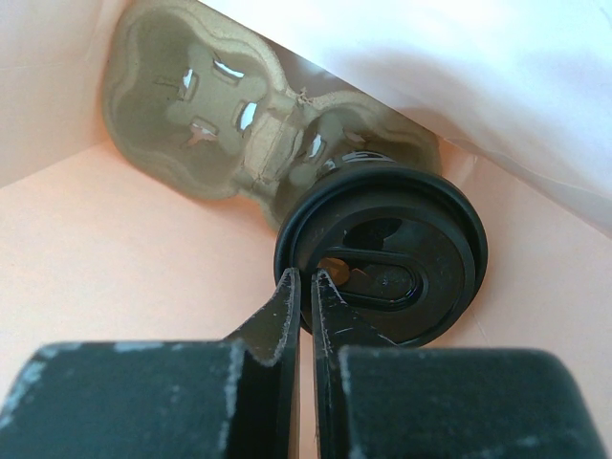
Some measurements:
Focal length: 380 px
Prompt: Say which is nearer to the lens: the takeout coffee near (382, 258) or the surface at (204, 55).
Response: takeout coffee near (382, 258)

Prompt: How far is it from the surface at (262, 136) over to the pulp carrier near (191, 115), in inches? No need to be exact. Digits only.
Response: 2

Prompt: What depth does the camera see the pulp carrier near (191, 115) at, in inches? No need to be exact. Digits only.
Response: 9

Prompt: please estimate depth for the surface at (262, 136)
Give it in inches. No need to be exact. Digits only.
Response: 8

